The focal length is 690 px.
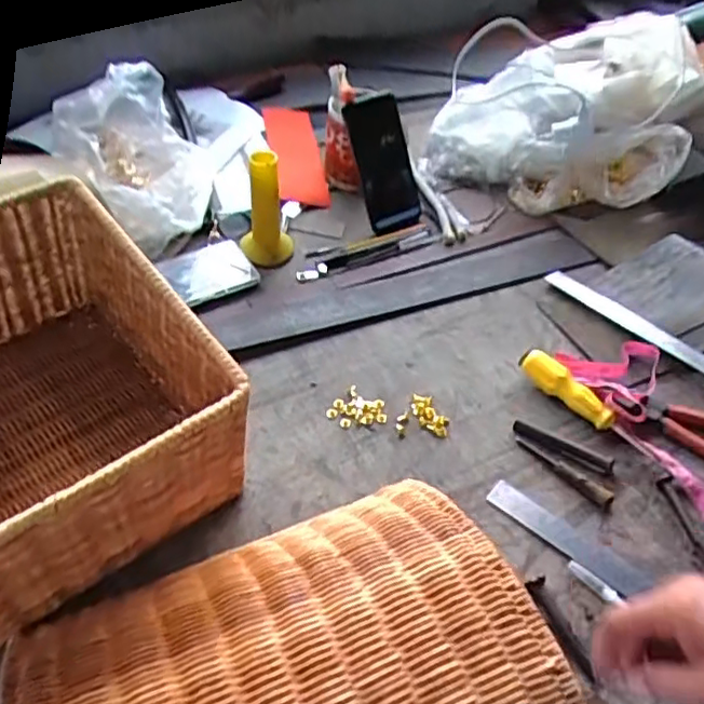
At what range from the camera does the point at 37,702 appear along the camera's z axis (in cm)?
41.1

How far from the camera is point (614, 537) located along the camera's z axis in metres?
0.594

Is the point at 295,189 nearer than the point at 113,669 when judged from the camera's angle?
No

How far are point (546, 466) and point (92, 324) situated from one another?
460 millimetres

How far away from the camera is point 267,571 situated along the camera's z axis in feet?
1.606

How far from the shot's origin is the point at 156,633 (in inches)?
17.71

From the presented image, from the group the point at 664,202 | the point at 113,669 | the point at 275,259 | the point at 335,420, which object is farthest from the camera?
the point at 664,202

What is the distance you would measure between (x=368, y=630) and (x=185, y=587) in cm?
14.4

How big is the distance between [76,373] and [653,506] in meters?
0.540

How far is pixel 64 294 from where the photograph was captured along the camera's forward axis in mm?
680

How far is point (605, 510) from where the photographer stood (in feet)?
2.005

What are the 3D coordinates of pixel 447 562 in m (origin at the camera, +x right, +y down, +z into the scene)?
(0.065, 0.143, 0.471)

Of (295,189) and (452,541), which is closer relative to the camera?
(452,541)

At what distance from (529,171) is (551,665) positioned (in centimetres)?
69.2

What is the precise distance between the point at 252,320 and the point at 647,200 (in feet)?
1.808

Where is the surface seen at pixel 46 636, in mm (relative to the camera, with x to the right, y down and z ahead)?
(-212, 198, 481)

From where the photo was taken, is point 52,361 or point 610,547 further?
point 52,361

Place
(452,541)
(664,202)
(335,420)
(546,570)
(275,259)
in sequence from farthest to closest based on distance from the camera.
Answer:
(664,202), (275,259), (335,420), (546,570), (452,541)

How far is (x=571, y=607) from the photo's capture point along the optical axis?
54.8 cm

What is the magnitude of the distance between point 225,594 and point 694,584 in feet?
0.993

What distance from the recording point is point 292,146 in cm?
101.8

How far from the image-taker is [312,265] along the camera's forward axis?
31.70 inches

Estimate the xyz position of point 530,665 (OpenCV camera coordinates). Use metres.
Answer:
(0.111, 0.195, 0.431)
